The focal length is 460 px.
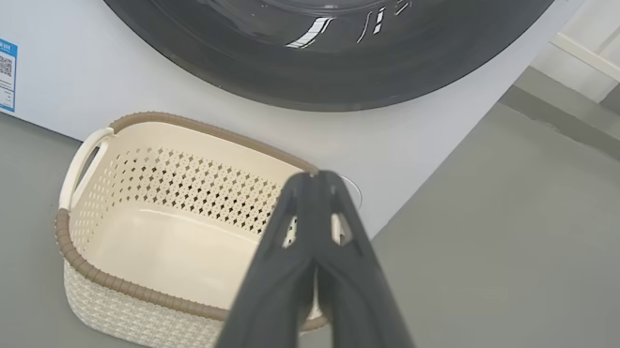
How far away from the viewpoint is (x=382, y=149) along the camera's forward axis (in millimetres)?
540

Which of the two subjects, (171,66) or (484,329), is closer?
(171,66)

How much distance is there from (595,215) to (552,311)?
43.1 centimetres

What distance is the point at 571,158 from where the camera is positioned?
1252 millimetres

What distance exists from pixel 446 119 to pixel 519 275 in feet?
1.423

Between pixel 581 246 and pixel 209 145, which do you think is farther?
pixel 581 246

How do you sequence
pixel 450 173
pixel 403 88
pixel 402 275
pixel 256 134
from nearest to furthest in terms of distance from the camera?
pixel 403 88 < pixel 256 134 < pixel 402 275 < pixel 450 173

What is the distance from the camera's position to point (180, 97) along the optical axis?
50.3cm

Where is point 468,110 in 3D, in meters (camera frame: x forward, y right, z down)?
(0.490, 0.173, -0.067)

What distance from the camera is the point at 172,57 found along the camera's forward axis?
1.416 feet

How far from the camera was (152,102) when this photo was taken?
0.511 metres

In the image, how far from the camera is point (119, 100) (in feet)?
1.679

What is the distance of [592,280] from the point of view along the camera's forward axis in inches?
35.35

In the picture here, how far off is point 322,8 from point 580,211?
919 mm

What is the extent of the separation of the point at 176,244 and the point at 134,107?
0.165m

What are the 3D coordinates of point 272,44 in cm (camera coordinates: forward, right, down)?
(42.2, -3.4, -12.0)

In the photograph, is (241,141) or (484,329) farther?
(484,329)

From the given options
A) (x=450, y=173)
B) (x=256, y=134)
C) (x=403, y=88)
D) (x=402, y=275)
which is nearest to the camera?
(x=403, y=88)

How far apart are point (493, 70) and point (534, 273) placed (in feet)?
1.679

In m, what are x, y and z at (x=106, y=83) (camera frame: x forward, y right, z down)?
(0.496, -0.219, -0.096)

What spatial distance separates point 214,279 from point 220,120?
181 mm

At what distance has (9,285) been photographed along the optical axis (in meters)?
0.457

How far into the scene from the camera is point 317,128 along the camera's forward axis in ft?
1.717
